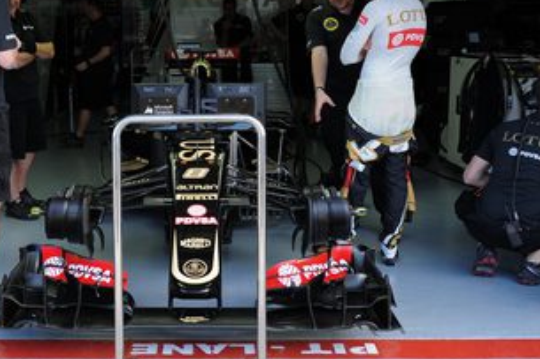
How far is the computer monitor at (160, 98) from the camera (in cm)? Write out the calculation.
Edge pixels: (131, 98), (187, 98)
Actual span ≈ 38.3 cm
Span in pixels = 187 - 131 = 56 px
Focal length ≈ 800 px
Distance from the camera = focal length × actual span / span in pixels = 800 × 38.3 / 56 = 547.1 cm
